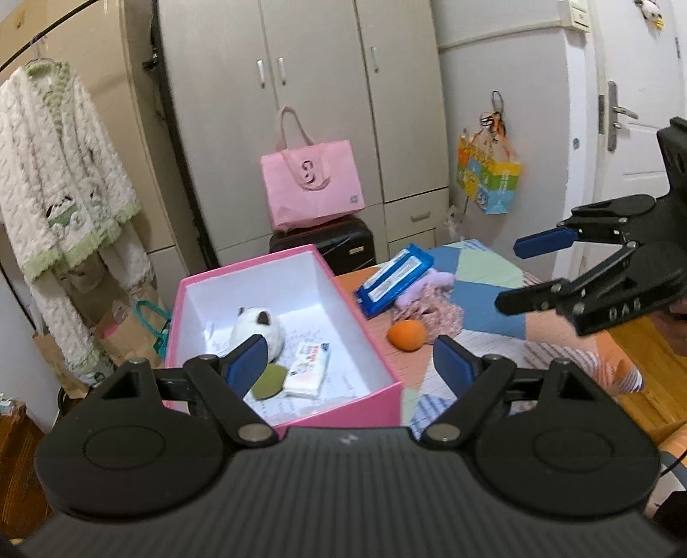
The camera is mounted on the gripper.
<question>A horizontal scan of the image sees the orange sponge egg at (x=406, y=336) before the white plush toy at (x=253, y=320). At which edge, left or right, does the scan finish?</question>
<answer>left</answer>
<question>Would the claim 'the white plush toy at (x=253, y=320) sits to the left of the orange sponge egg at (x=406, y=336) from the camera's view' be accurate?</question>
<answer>yes</answer>
